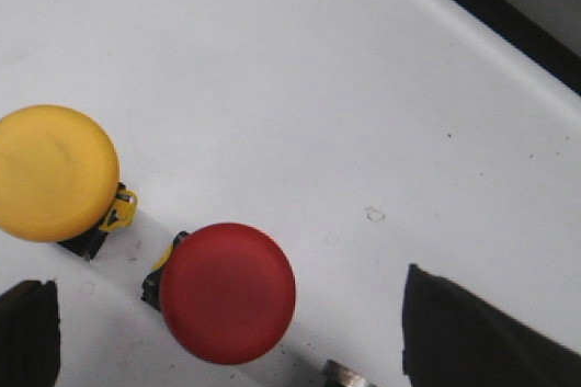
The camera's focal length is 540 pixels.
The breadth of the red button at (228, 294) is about 3.9 cm.
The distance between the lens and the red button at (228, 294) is 14.9 cm.
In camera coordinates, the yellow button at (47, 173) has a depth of 14.8 cm.
